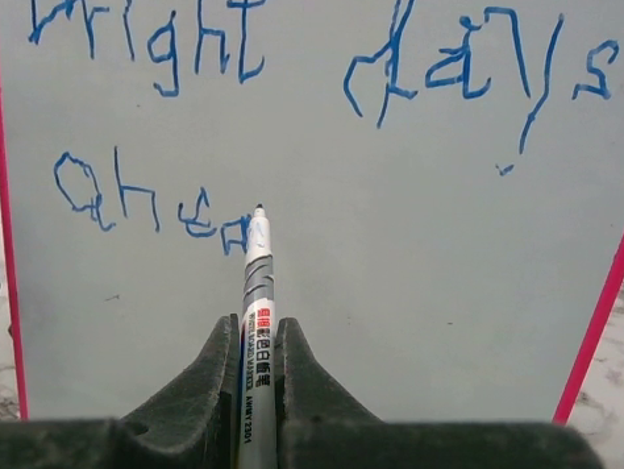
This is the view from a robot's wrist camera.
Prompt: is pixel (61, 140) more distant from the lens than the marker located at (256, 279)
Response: yes

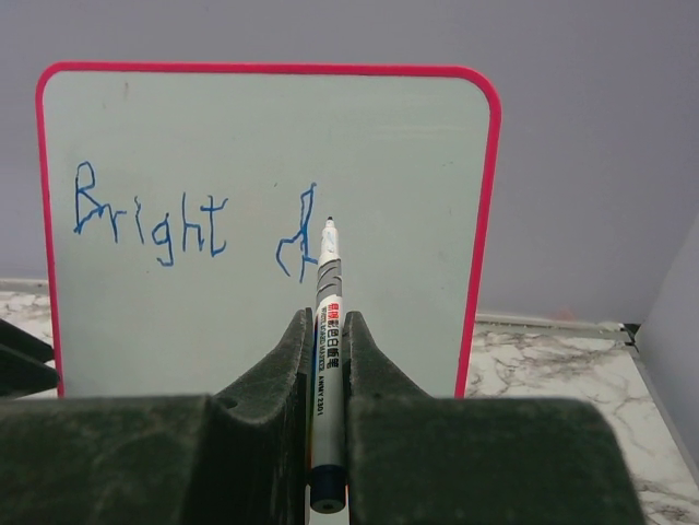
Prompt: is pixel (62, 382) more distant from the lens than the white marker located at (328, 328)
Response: yes

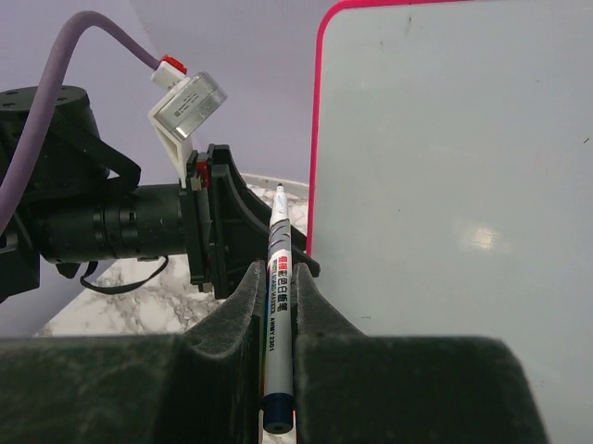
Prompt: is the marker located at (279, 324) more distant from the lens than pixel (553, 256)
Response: no

